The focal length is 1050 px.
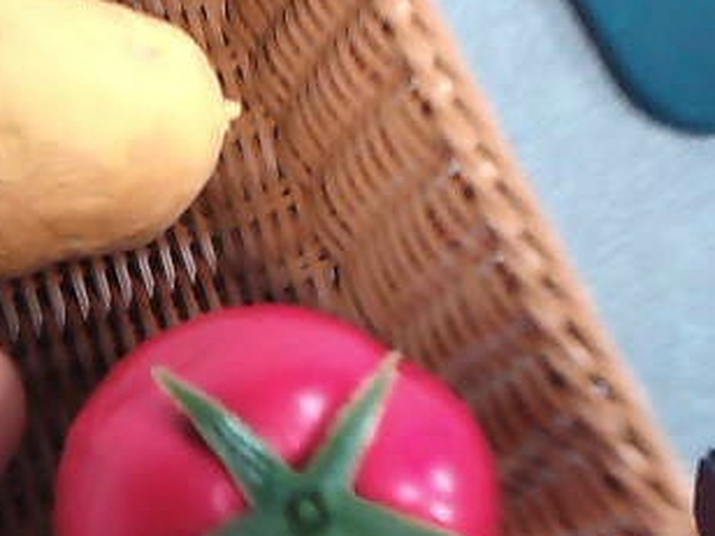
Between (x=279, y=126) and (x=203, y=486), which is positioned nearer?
(x=203, y=486)

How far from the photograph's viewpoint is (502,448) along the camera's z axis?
0.724 feet

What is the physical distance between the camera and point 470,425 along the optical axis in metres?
0.189

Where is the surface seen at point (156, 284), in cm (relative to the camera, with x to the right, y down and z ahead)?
(-4.9, 0.4, 25.5)

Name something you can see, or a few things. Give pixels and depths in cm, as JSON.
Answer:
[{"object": "wicker basket", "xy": [493, 279], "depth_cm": 21.5}]

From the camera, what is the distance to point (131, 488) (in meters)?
0.171

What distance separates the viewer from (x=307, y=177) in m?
0.264

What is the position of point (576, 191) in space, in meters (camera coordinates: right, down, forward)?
(0.060, -0.021, 0.288)

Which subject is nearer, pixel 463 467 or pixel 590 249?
pixel 463 467

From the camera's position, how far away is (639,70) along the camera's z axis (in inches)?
11.71

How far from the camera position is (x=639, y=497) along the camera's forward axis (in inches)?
7.63

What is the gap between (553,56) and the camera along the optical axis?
303mm

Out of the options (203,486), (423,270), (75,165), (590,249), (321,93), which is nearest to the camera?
(203,486)

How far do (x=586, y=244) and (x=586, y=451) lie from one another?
0.300 ft

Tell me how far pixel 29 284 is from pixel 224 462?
99 mm

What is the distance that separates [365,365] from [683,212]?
0.454 ft

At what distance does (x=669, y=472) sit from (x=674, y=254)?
0.100 metres

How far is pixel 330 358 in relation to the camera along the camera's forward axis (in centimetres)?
18.5
